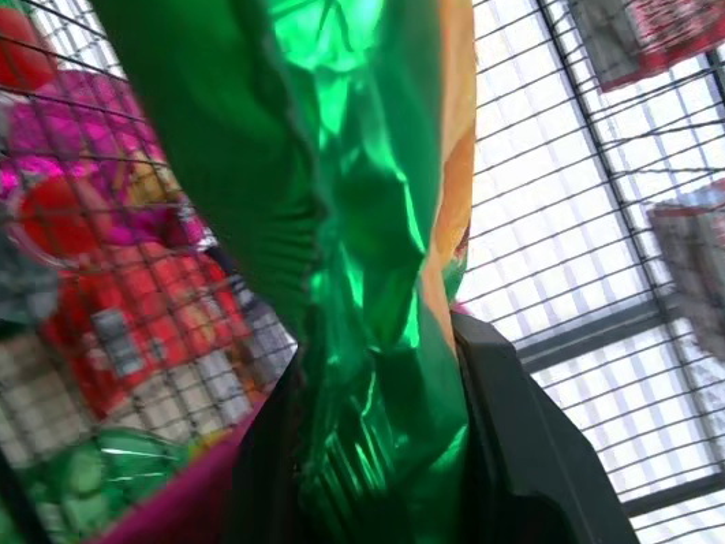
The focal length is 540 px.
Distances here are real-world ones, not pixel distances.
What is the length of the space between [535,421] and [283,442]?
1.21 inches

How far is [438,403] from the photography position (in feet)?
0.200

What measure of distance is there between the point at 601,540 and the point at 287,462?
1.39 inches

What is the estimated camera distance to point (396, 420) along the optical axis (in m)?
0.060

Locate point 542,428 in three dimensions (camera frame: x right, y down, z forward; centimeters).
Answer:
(2.1, 1.9, 6.4)

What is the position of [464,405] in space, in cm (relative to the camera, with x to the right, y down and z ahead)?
(1.2, 1.6, 6.4)

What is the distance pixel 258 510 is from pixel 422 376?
0.024 m

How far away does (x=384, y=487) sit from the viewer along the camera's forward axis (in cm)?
6.0

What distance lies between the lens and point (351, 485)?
0.195 ft

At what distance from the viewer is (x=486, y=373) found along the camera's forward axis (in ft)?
0.232

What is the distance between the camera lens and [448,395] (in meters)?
0.062

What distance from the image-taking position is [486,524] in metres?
0.059

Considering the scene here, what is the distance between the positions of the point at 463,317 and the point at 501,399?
20 mm

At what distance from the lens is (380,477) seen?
60 millimetres

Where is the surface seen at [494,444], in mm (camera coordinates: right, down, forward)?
(15, 20, 61)

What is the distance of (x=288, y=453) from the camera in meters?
0.063
